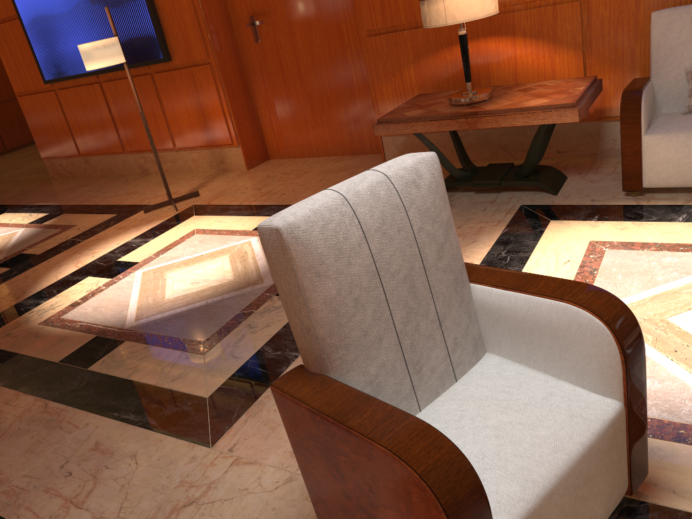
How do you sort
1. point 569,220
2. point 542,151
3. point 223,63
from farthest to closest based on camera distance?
point 223,63 > point 542,151 > point 569,220

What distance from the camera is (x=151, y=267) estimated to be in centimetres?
395

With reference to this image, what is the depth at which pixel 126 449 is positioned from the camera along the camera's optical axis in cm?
225

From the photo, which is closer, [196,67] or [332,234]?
[332,234]

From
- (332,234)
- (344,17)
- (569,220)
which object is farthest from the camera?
(344,17)

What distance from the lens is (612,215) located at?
324 centimetres

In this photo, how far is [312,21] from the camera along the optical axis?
16.9ft

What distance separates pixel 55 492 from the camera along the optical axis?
2.11 m

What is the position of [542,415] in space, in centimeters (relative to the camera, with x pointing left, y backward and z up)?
(-47, -143, -43)

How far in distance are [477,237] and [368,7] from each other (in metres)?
2.12

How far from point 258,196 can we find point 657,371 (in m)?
3.50

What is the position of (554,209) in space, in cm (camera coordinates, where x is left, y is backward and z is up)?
(-121, -348, 15)

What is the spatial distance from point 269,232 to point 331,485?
0.61 m

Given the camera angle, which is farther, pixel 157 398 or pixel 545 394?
pixel 157 398

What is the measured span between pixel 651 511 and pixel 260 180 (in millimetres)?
4332

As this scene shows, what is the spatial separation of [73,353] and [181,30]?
343 cm

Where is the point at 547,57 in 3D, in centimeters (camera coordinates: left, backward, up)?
(-134, -399, 119)

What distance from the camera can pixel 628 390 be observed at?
1.45 m

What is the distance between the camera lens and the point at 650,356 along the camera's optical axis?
2128 millimetres

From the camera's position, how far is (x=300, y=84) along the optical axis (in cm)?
550

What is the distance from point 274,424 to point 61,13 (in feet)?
18.0

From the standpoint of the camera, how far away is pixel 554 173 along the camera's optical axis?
384 centimetres

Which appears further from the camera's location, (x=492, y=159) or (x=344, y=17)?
(x=344, y=17)
